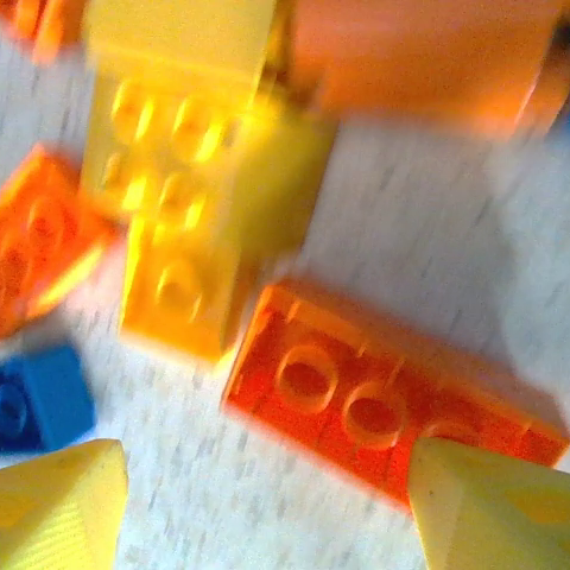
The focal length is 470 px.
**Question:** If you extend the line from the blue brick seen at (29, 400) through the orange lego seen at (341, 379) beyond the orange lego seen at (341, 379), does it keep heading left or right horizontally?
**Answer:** right

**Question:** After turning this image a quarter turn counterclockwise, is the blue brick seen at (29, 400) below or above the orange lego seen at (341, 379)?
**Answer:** below

